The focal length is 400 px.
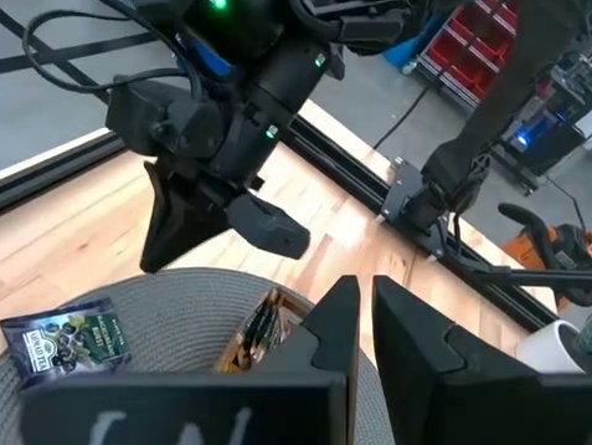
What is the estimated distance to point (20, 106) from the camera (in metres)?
1.546

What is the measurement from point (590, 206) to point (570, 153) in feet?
3.456

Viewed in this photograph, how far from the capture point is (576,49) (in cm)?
37.2

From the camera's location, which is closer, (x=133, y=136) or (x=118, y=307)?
(x=133, y=136)

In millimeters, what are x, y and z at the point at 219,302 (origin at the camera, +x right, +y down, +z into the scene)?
(-76, 80, 409)

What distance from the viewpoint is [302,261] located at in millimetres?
502

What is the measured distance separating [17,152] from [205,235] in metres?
1.419

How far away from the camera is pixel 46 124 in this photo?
1542 millimetres

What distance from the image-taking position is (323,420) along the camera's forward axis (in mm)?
35

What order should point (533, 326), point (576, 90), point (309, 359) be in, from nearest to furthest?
point (309, 359)
point (533, 326)
point (576, 90)

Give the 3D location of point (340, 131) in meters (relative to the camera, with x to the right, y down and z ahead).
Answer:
(0.086, -0.172, 0.758)

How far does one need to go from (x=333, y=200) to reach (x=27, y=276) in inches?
15.58

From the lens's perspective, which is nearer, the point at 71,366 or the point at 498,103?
the point at 71,366

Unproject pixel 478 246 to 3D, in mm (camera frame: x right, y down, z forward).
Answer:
(348, 46, 737)

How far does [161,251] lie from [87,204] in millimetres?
158

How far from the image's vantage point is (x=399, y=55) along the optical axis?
4.052 meters

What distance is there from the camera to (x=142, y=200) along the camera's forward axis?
17.60 inches

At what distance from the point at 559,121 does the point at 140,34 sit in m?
3.324

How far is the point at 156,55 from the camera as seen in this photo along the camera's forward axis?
218.6 cm

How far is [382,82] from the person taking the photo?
3.594 meters

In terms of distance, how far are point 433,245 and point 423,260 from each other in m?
0.029

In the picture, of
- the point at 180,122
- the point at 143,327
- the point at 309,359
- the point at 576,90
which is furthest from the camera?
the point at 576,90

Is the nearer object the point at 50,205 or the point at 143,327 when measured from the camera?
the point at 143,327
